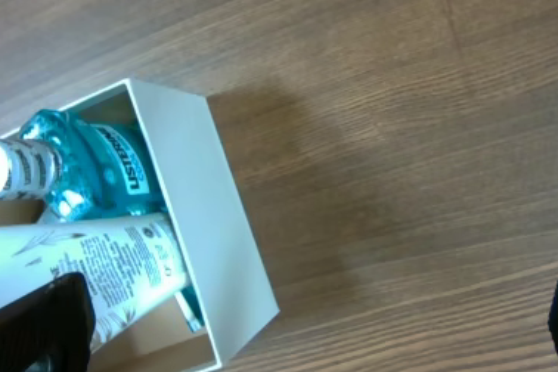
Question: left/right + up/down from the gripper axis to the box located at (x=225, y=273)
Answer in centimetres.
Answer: Left: 7.3 centimetres, down: 15.0 centimetres

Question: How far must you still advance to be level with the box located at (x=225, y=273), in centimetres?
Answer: About 17.3 centimetres

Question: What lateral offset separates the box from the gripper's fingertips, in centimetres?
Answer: Left: 7.3 centimetres

